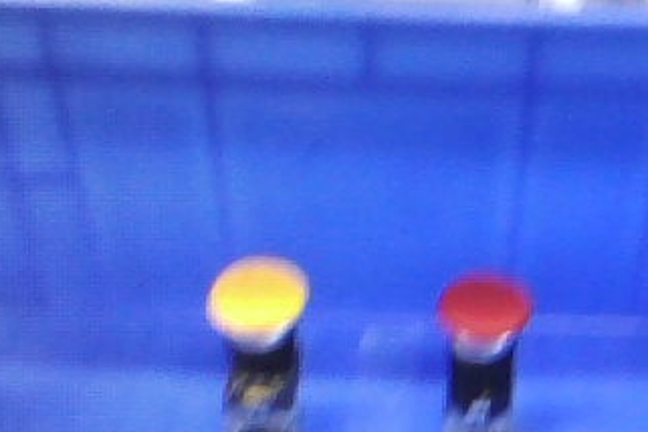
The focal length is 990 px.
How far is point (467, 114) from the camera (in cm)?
43.6
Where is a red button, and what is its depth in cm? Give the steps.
Position in the image: (483, 303)
Edges: (442, 298), (530, 314)
Size in pixels = √((530 - 442)² + (314 - 298)²) = 89 px
Actual size ≈ 3.7 cm
Depth = focal length × actual size / size in pixels = 990 × 3.7 / 89 = 41.2 cm
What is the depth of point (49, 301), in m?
0.494
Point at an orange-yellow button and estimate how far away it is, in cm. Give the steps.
Position in the image: (259, 297)
Edges: (208, 299), (307, 299)
Size in pixels = 307 - 208 = 99 px
Actual size ≈ 3.9 cm
Depth = focal length × actual size / size in pixels = 990 × 3.9 / 99 = 39.0 cm
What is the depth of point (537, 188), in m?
0.461
